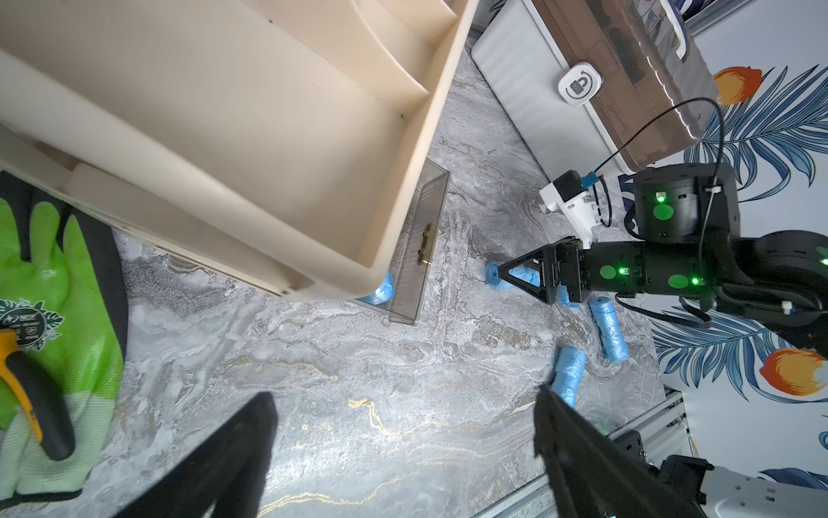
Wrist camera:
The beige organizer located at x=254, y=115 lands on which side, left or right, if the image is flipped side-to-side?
Right

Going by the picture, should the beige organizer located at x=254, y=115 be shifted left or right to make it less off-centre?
Right

